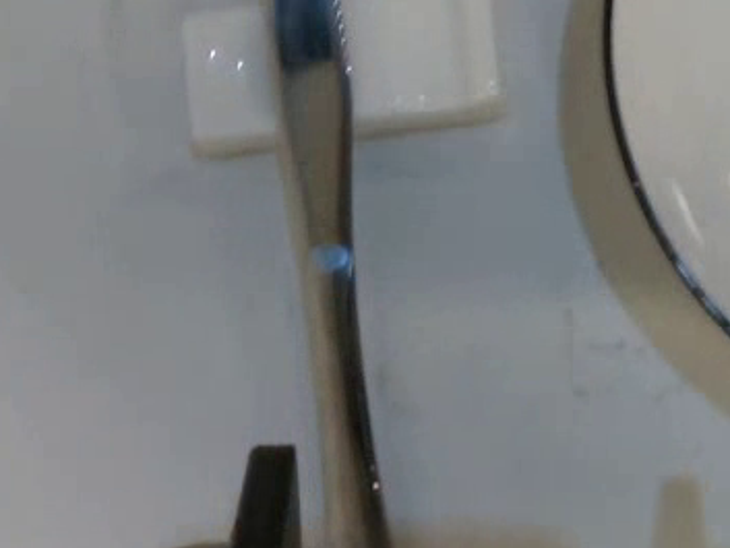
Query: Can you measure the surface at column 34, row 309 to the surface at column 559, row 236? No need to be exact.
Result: Roughly 13 centimeters in a straight line.
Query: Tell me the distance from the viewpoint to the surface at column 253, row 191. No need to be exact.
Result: Around 30 centimeters.
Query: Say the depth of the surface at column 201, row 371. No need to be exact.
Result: Looks like 30 centimeters.
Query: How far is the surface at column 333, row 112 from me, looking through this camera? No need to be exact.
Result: I'd estimate 29 centimeters.
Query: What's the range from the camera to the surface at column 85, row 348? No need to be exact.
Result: The surface at column 85, row 348 sits about 31 centimeters away.
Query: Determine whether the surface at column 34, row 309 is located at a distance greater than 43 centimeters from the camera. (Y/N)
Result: N
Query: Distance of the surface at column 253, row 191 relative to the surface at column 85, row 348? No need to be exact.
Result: Straight line: 6 centimeters.
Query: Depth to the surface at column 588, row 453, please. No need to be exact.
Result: Maybe 29 centimeters.
